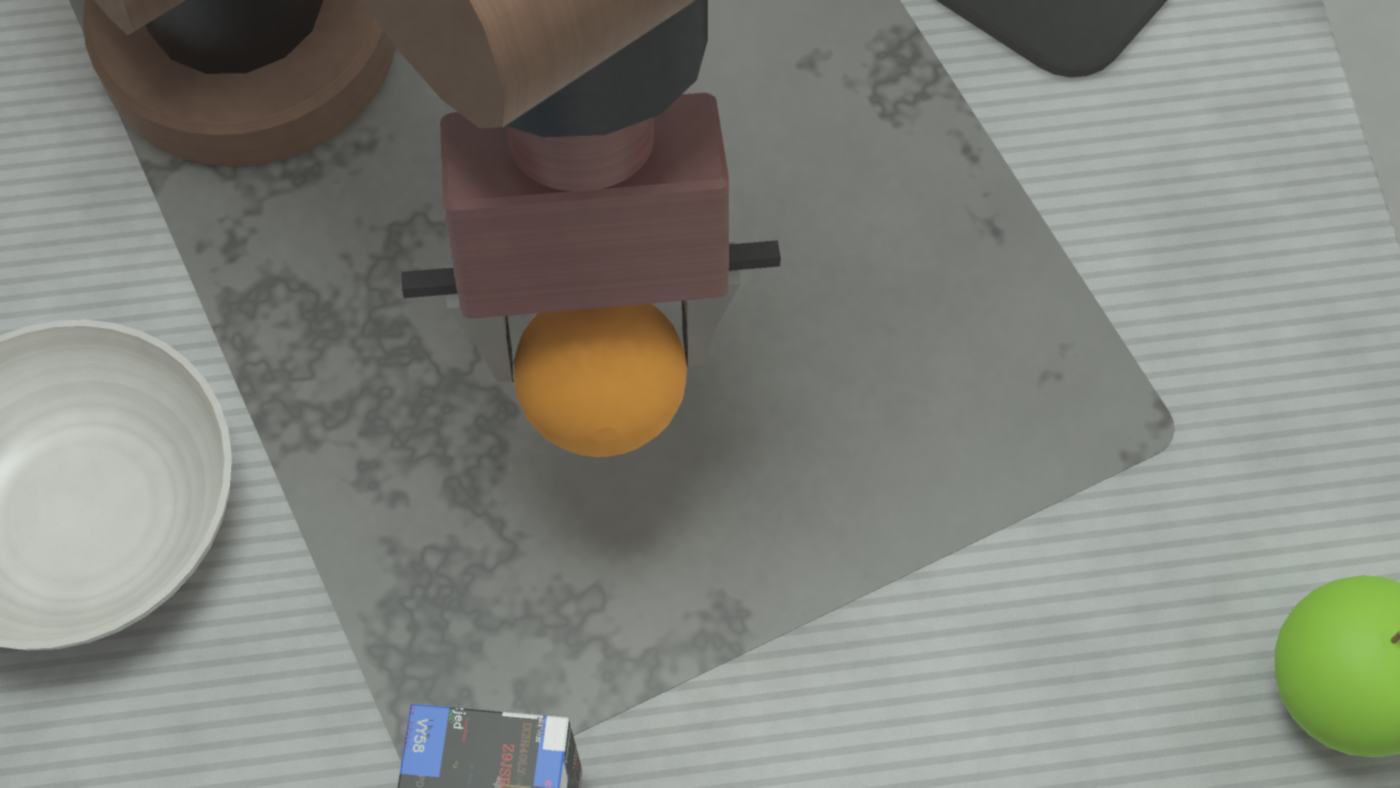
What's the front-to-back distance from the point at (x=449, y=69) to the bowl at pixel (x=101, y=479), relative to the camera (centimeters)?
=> 28 cm
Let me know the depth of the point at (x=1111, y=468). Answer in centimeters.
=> 84 cm
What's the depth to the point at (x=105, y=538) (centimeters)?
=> 83 cm
